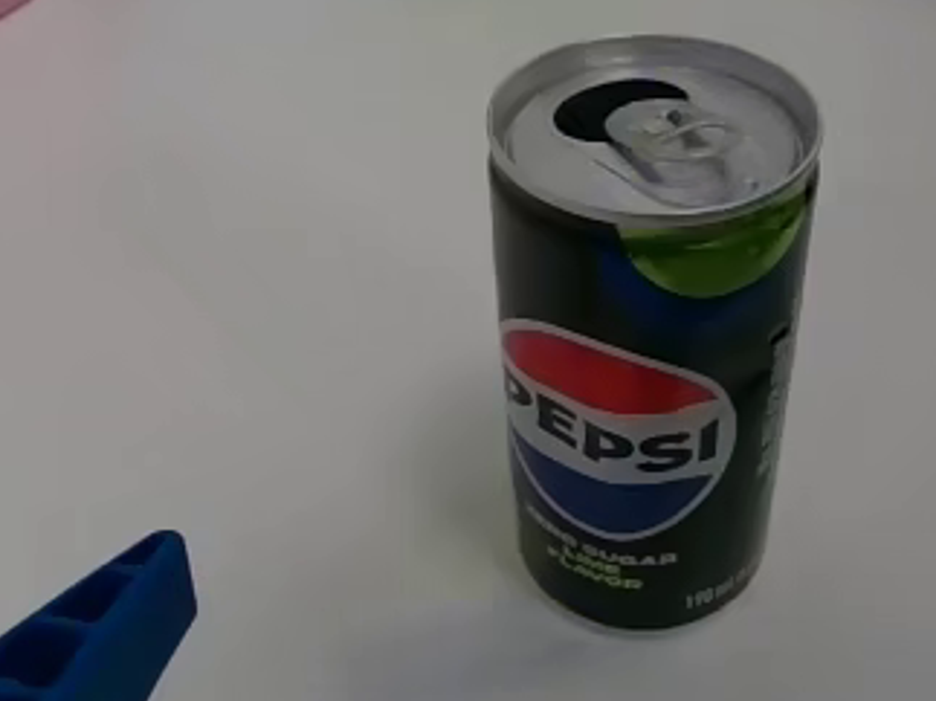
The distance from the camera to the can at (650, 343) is 17.2cm.
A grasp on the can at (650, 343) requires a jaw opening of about 4.9cm.
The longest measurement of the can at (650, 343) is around 11.2cm.
